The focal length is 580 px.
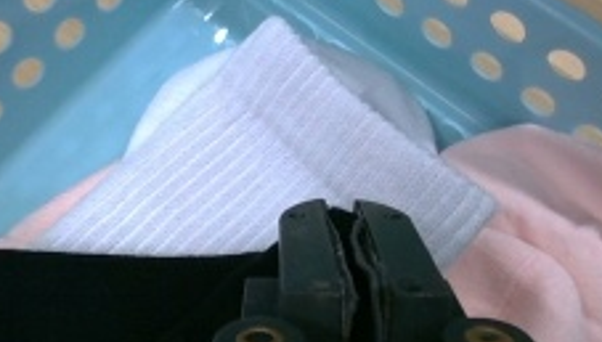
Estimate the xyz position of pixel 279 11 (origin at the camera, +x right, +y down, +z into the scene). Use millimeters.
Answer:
(-6, -48, 177)

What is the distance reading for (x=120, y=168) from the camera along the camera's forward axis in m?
0.135

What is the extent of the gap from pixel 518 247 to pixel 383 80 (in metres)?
0.055

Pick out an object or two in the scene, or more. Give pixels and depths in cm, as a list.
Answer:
- pink sock (576, 253): 13.1 cm
- white ribbed sock (258, 160): 13.3 cm

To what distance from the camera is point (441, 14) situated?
5.58 inches

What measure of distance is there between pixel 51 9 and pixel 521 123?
121 mm

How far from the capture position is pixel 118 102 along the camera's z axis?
6.67 inches

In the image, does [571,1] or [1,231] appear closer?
[571,1]

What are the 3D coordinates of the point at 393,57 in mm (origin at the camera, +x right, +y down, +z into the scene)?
(26, -32, 165)

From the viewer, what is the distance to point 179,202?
13.1 cm

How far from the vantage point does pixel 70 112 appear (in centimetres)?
16.7

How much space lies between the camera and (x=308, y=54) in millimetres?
135

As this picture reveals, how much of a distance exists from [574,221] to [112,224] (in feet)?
0.347

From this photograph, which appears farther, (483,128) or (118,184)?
(483,128)

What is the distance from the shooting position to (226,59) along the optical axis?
15.1 centimetres

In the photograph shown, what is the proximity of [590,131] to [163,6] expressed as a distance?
0.122 metres

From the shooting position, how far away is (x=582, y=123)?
5.31 inches
